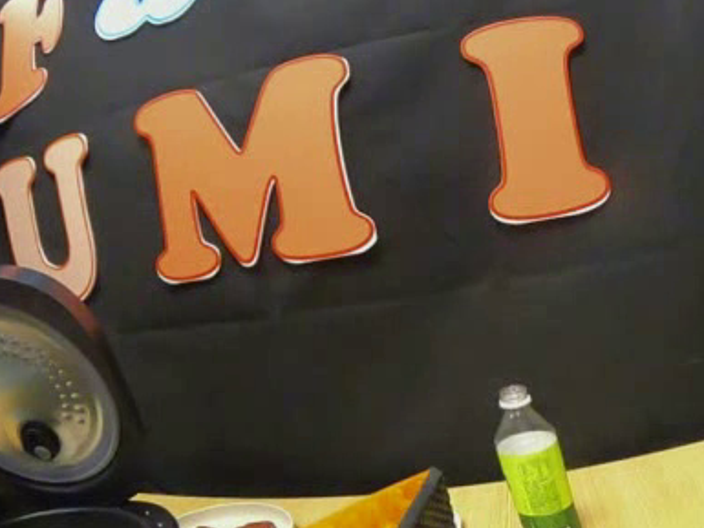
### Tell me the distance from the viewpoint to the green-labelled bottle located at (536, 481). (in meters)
about 0.504 m

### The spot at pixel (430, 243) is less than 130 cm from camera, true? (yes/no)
yes

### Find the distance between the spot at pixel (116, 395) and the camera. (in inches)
about 18.7 in

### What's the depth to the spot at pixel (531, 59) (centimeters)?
about 71.0 cm

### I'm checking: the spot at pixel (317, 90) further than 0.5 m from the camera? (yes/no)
yes

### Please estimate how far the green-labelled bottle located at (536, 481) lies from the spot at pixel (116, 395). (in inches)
about 15.4 in

